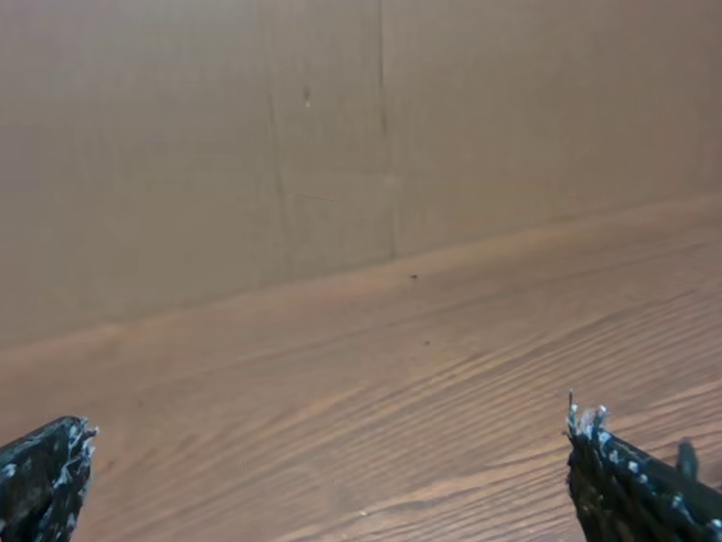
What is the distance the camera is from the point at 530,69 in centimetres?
69.5

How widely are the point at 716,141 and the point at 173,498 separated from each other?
0.98 metres

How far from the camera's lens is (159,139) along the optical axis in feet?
1.81

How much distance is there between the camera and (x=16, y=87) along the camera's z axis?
486mm

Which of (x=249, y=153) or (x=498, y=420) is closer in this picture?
(x=498, y=420)

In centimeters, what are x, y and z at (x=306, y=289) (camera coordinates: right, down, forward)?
(-7.1, 2.3, 63.3)

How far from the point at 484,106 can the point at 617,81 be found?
229 millimetres

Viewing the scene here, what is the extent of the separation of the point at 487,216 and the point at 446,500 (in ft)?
1.64

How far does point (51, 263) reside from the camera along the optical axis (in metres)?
0.55

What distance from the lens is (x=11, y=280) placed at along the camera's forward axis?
21.17 inches

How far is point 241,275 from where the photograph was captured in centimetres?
63.8

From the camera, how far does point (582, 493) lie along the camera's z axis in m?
0.09

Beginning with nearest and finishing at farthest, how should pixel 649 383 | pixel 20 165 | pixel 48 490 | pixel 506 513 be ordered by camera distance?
pixel 48 490 < pixel 506 513 < pixel 649 383 < pixel 20 165

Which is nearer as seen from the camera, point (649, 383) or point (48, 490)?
point (48, 490)

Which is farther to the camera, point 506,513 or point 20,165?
point 20,165

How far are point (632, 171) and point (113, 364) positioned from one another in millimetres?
812

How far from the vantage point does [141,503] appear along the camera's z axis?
333 mm

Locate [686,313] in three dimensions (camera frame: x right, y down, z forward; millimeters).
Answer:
(326, 43, 511)

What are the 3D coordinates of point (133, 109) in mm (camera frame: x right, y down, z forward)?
(-250, -178, 531)

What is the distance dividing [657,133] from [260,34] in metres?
0.65

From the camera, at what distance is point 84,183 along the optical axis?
53.6 cm

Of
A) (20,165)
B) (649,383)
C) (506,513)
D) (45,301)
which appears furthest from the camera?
(45,301)

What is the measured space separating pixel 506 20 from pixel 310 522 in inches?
25.18
